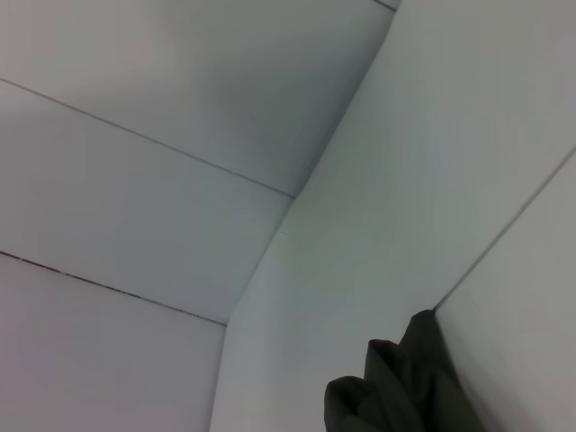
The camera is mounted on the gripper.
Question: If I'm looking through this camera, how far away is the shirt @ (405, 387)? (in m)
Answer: approximately 0.419 m

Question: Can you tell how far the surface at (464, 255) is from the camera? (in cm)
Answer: approximately 44.4 cm

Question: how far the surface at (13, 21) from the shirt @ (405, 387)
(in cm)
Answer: approximately 82.1 cm

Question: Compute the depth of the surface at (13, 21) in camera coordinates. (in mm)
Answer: approximately 869 mm

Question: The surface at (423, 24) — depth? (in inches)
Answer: approximately 29.8 in

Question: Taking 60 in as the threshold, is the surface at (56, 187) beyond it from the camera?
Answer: no

